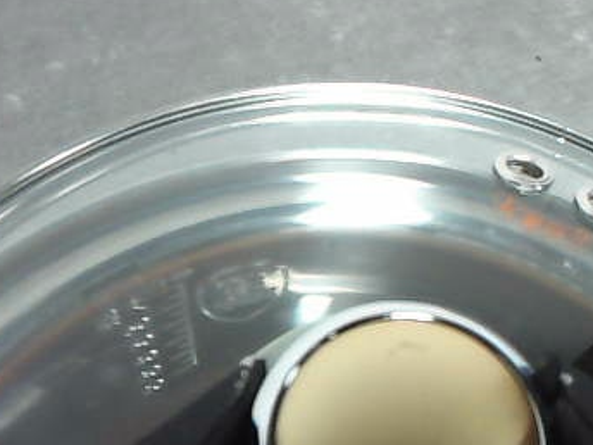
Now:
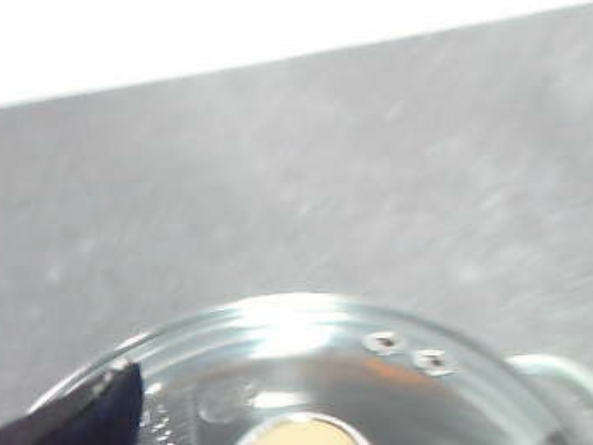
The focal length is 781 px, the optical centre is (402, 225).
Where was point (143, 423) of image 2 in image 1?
[112, 324]
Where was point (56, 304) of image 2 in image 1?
[16, 139]
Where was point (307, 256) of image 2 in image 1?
hidden
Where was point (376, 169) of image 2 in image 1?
out of view
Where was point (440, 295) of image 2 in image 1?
hidden
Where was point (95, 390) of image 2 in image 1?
on the gripper
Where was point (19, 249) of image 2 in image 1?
out of view
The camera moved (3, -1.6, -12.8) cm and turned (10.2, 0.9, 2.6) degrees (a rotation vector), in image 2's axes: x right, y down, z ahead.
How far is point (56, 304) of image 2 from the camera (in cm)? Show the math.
Same point in image 1: (16, 139)
Lens distortion: small
With the camera's turn undone = (16, 139) rotated by (-10.2, -0.9, -2.6) degrees = (1, 296)
Disparity in x = 1 - 56 = -55 px
Pixels from centre = 1 - 402 = -401 px
Depth = (focal length × move right - pixels from centre × move ahead) / disparity = (781 × 3 - (-401) × (-12.8)) / (-55) = (2343 - 5132.8) / (-55) = -2789.8 / (-55) = 50.7 cm
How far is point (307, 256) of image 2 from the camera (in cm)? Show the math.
Same point in image 1: hidden, so can't triangulate
Depth ≈ 56.8 cm
